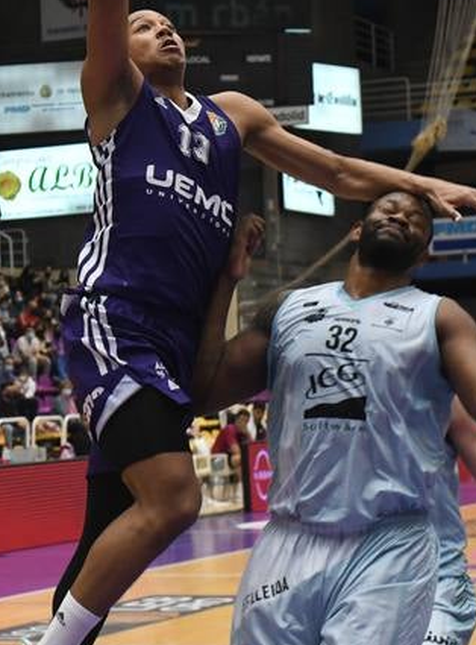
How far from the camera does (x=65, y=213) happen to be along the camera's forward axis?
3328cm

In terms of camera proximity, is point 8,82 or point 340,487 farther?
point 8,82

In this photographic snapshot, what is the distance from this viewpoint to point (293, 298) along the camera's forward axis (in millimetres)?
4975

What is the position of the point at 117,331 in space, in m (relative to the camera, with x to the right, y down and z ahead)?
(-0.31, 0.02, 4.47)

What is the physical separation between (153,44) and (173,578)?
37.8ft

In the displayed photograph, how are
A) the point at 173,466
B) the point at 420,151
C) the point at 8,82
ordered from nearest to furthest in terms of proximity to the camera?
the point at 173,466 → the point at 420,151 → the point at 8,82

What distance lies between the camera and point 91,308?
451 cm

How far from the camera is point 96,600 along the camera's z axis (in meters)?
4.46

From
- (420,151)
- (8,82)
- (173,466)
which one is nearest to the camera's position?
(173,466)

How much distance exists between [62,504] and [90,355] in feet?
51.1

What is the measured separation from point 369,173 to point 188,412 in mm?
887

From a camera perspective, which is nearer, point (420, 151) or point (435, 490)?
point (435, 490)

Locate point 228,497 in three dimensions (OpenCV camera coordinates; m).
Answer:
(-0.13, 2.36, 23.30)

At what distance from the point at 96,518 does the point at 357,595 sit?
2.40 ft

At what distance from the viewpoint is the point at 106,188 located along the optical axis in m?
4.58

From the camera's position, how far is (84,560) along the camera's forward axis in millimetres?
4579

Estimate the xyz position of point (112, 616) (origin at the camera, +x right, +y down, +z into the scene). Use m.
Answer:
(-0.98, 2.30, 13.45)

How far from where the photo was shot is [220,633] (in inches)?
483

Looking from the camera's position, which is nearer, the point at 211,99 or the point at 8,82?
the point at 211,99

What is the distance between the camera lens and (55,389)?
25.9m

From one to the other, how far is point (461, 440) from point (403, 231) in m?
1.18

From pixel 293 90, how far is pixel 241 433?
9.47 metres

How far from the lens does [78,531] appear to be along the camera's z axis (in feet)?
64.1
